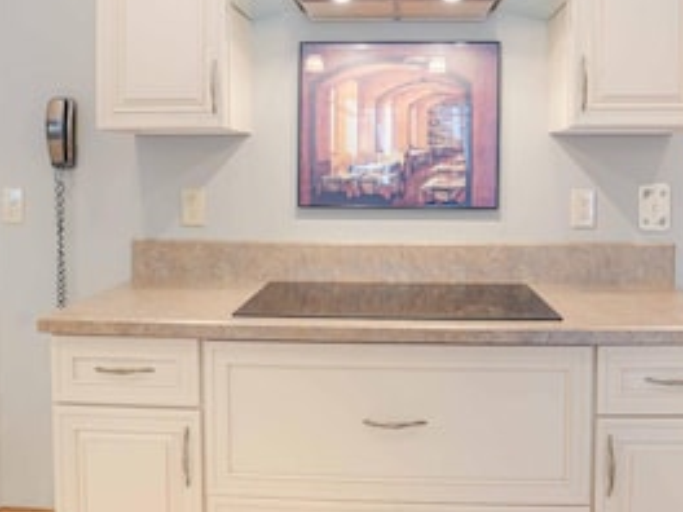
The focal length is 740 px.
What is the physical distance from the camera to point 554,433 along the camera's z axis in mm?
1874

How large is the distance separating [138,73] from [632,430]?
165 centimetres

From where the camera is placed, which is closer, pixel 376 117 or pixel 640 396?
pixel 640 396

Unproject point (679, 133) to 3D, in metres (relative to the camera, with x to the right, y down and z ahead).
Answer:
(1.09, -0.40, 2.36)

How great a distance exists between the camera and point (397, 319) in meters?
1.90

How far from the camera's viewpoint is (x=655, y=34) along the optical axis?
2048mm

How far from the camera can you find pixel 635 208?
2.40 metres

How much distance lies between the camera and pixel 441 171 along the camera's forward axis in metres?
2.41

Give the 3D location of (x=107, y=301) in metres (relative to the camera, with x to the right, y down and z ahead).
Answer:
(-0.67, 0.12, 2.16)

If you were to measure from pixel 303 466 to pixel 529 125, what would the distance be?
4.17 feet

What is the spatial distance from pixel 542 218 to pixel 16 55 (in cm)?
187

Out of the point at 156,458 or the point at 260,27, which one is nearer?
the point at 156,458

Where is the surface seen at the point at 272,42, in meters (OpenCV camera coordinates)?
(-0.23, -0.72, 2.41)

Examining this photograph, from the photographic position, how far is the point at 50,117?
2.42 meters

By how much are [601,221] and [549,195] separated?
0.19 m

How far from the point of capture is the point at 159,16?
6.99 feet

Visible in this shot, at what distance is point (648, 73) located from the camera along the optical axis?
2.07 m

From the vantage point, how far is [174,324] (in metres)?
1.89

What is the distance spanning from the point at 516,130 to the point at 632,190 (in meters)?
0.42

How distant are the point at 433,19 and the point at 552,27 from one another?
38 cm
